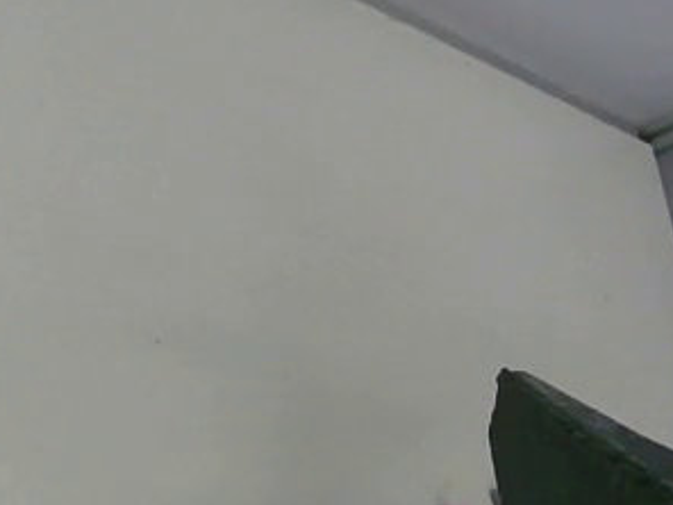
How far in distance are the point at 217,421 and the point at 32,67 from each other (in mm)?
217

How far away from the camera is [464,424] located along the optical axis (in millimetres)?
621

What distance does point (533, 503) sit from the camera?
5.07 inches

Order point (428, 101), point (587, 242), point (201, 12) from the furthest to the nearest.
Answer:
point (587, 242) → point (428, 101) → point (201, 12)

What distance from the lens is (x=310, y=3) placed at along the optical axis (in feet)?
2.179

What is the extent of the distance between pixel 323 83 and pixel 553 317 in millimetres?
272

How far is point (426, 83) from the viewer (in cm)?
73.6

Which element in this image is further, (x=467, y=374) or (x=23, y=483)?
(x=467, y=374)

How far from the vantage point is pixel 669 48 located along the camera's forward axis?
885mm

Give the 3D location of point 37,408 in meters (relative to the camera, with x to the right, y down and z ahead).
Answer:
(-0.141, 0.074, 0.406)

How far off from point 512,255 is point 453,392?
0.157 m

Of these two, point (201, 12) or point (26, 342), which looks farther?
point (201, 12)

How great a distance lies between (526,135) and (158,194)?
42.1 centimetres

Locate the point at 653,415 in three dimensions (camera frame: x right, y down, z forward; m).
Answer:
(0.273, 0.142, 0.809)

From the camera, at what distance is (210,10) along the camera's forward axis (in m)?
0.586

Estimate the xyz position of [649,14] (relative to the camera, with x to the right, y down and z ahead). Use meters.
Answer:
(0.273, -0.209, 0.830)

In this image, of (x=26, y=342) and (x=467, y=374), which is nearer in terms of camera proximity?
(x=26, y=342)

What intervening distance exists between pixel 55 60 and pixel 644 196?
652mm

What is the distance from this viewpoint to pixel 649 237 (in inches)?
36.13

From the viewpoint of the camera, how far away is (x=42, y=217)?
0.442 metres

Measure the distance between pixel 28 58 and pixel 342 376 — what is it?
0.863 ft

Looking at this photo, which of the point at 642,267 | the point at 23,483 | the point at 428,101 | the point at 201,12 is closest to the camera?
the point at 23,483

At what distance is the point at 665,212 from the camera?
3.156 ft
